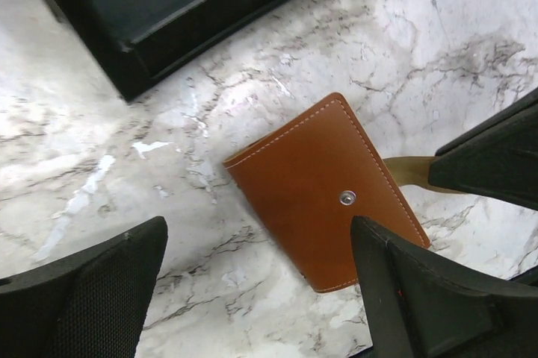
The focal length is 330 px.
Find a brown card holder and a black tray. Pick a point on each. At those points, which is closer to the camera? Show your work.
Brown card holder: pixel (311, 177), depth ≈ 17.3 cm
Black tray: pixel (144, 35), depth ≈ 12.8 cm
Comparison: 12.8 < 17.3
Closer to the camera: black tray
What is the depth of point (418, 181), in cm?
16.9
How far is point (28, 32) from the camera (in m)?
0.151
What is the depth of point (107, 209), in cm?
17.0
